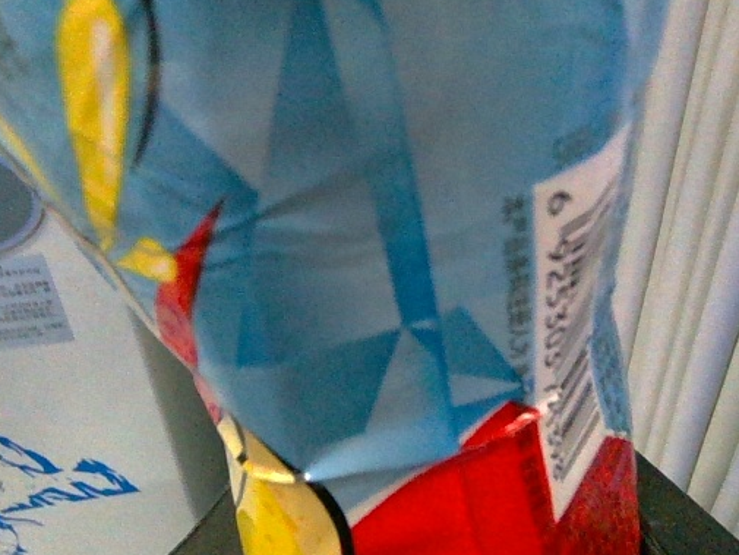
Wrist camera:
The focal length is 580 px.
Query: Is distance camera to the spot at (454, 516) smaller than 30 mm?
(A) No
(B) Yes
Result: A
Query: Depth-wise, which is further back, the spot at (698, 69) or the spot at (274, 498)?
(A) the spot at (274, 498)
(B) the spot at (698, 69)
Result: B
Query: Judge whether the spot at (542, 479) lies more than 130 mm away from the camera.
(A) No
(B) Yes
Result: A
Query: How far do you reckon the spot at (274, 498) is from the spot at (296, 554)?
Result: 6 mm
